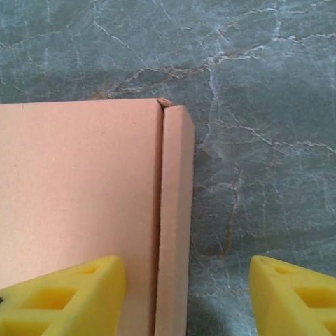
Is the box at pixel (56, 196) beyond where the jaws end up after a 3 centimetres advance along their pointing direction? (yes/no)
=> no
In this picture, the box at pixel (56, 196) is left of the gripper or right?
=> That's left.
